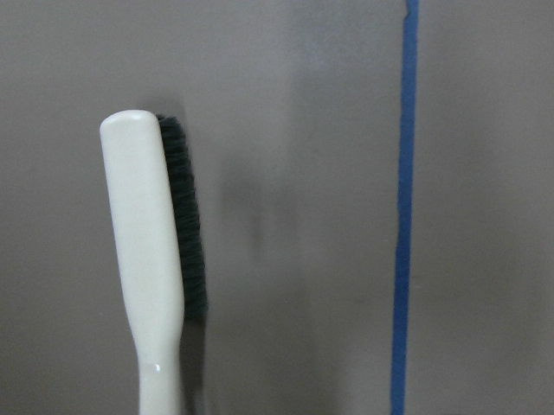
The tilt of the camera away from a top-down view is 8°.
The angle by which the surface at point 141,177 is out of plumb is 78°.
